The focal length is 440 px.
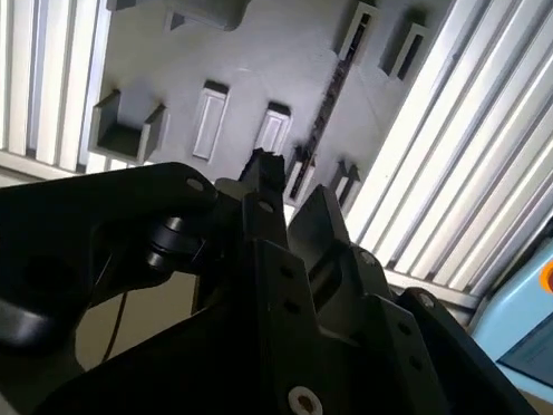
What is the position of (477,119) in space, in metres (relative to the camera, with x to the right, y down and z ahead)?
(0.151, -0.066, 0.331)

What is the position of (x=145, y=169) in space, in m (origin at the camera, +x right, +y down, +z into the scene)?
(-0.031, -0.009, 0.105)

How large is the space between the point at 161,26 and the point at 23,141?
14.7cm

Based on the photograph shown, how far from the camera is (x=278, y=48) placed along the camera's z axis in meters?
0.30

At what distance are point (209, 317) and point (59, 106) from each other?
306 millimetres

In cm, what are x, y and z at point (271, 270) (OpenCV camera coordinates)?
(-0.1, 1.2, 8.5)

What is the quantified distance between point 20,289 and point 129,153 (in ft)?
0.84

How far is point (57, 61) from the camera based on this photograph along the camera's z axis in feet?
1.03

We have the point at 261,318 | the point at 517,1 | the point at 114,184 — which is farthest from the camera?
the point at 517,1

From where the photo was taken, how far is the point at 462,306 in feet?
1.39

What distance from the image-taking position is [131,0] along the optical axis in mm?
278

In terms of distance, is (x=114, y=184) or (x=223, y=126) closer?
(x=114, y=184)

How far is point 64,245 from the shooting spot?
74 millimetres

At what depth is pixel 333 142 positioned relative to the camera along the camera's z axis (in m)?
0.33

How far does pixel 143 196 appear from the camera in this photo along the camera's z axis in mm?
96

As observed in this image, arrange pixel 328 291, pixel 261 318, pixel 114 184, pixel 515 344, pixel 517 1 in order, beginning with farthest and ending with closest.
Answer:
pixel 515 344 → pixel 517 1 → pixel 328 291 → pixel 114 184 → pixel 261 318

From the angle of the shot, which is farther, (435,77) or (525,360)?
(525,360)

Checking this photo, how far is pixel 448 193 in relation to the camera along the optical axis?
1.179 ft

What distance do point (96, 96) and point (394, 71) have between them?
21.4 centimetres

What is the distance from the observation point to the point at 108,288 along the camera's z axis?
10.1 centimetres

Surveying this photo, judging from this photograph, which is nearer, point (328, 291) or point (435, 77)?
point (328, 291)

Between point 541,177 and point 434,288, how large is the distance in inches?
5.18

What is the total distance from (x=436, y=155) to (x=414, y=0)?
0.381ft
